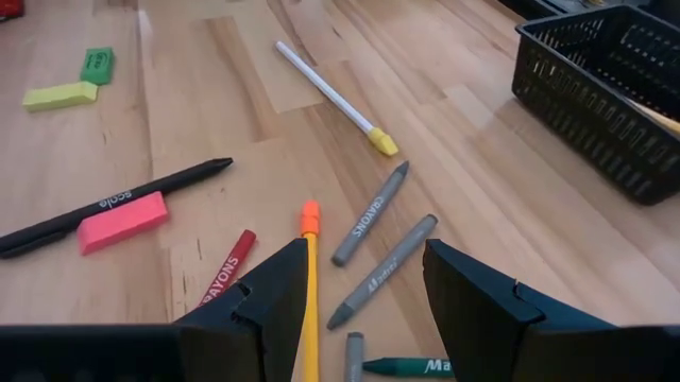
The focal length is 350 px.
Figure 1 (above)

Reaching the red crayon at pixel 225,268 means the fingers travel 7 cm to the left, 5 cm down and 6 cm forward.
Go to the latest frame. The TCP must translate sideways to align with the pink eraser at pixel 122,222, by 13 cm to the left.
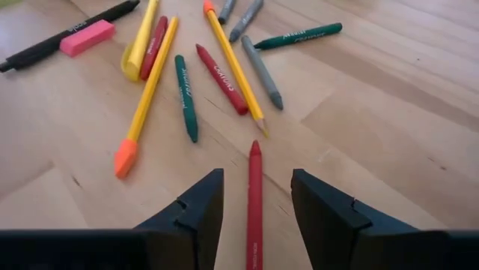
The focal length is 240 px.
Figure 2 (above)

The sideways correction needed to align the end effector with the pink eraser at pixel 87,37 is 15 cm to the left.
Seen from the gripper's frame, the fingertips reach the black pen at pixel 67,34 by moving 17 cm to the left, 7 cm up and 15 cm forward.
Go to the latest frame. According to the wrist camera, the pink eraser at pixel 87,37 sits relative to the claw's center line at 6 cm up.
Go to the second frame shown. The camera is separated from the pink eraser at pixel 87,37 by 22 cm.
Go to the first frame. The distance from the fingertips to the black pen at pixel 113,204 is 17 cm.
